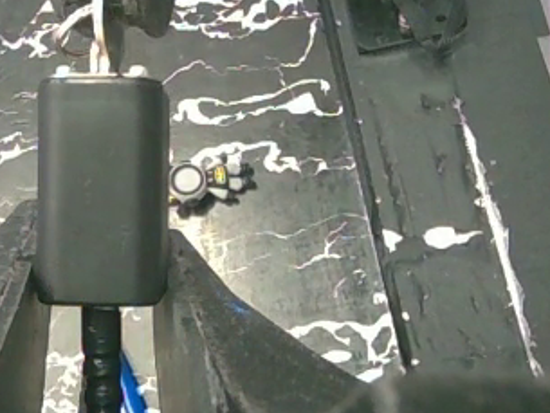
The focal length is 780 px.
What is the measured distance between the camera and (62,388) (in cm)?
50.2

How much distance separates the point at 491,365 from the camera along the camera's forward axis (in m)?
0.477

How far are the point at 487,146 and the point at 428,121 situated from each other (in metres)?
0.038

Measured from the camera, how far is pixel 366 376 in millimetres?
483

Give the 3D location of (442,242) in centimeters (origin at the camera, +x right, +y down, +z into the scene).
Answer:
(9.6, 2.1, 50.0)

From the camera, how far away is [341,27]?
0.545 metres

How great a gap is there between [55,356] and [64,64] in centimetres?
21.6

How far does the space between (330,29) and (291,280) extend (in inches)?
6.87

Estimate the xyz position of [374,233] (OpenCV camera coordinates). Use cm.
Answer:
(5.8, 1.6, 50.7)

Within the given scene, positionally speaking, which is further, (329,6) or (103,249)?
(329,6)

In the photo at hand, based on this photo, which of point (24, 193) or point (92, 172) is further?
point (24, 193)

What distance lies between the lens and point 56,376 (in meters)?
0.504

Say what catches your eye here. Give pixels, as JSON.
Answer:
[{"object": "black cable lock", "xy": [101, 184]}]

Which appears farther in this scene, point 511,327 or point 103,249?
point 511,327

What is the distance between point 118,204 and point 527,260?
1.385 feet

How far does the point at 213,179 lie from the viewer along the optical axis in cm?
51.4

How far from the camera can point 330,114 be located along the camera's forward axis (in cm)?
53.0

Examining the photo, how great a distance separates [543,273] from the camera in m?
0.486
